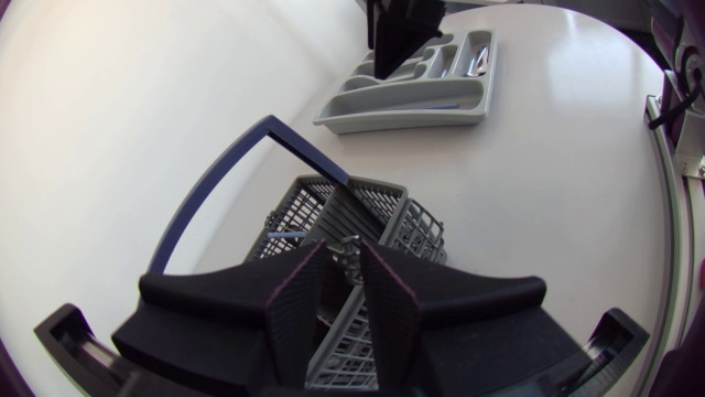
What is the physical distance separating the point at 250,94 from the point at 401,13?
684 mm

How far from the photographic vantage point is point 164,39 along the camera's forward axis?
50.6 cm

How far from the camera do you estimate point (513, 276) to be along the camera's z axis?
17.8 cm

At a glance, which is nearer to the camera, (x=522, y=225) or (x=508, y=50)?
(x=522, y=225)

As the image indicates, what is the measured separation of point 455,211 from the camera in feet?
0.864

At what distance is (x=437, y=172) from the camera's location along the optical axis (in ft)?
1.030

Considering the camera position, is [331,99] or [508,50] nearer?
[508,50]

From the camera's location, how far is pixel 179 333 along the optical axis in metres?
0.034

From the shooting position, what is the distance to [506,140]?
269 millimetres

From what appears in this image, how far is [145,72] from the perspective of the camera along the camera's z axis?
0.490 m

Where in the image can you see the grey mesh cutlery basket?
(410, 224)

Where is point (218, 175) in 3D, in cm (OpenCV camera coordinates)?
(-8.1, -0.3, 15.0)

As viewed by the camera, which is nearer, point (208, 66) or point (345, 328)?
point (345, 328)

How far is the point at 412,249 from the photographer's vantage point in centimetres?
18.3

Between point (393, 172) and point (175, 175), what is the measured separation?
58.5 centimetres

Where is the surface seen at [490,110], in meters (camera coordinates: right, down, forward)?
(0.220, -0.102, 0.313)

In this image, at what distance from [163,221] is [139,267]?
0.545ft

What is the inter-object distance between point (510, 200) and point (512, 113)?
0.467 ft

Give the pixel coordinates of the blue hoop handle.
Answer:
[210,182]
